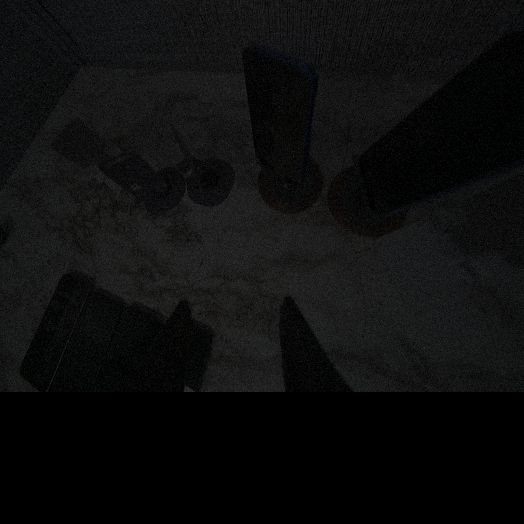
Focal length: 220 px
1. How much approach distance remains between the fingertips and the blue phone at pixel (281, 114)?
14.4 centimeters.
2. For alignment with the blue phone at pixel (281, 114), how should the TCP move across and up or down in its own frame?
Right by 5.0 centimeters, up by 5.3 centimeters.
